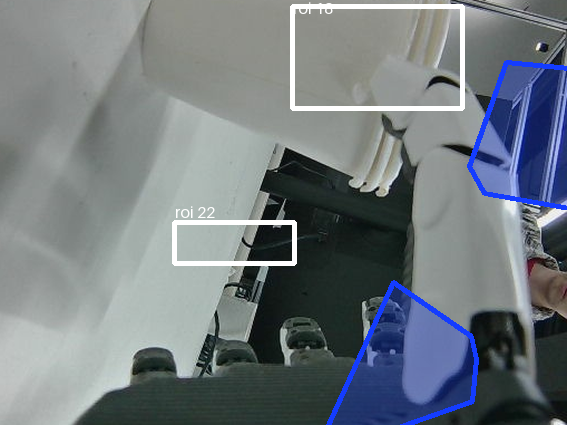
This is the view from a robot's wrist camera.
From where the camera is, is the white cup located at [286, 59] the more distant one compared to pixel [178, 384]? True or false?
True.
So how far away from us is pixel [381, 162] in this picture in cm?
20.8 cm.
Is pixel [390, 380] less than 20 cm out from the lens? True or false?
True.
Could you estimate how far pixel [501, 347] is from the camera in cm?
7.5 cm.
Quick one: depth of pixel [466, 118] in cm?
9.6 cm.
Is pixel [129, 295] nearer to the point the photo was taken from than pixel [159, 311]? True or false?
True.
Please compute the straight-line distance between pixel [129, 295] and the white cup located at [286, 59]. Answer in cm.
17.1 cm.
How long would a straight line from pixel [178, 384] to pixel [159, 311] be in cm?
28.4 cm.
